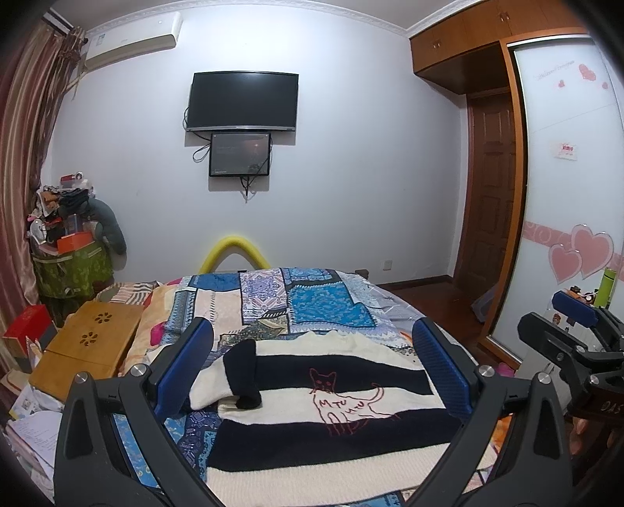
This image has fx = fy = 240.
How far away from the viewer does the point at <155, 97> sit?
It's about 114.3 cm away.
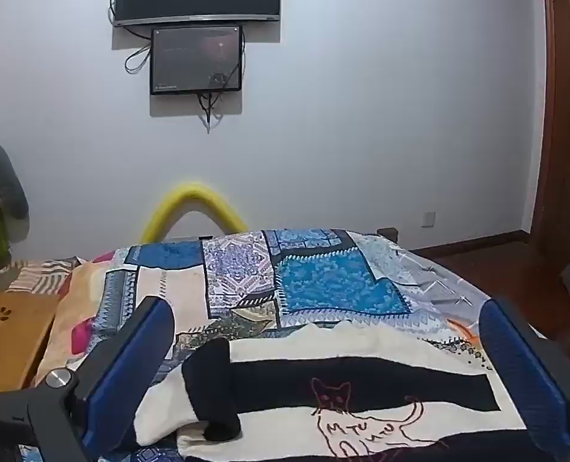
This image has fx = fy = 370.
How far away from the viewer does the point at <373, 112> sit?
It's about 172.9 cm away.
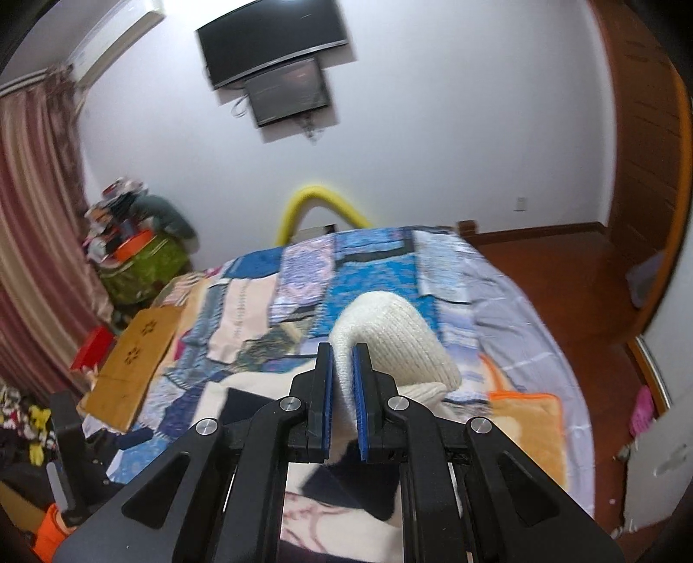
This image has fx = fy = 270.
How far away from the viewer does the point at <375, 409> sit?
It's about 7.8 cm away.
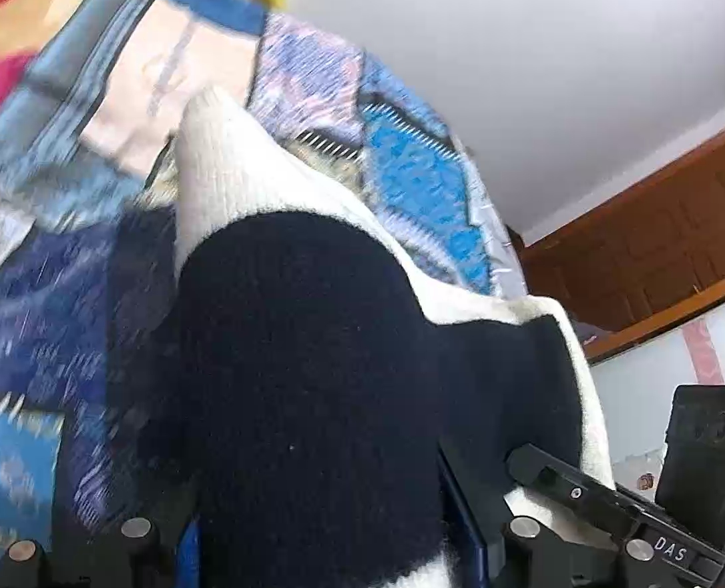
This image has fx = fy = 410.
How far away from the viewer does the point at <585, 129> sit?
It's about 171.6 cm away.
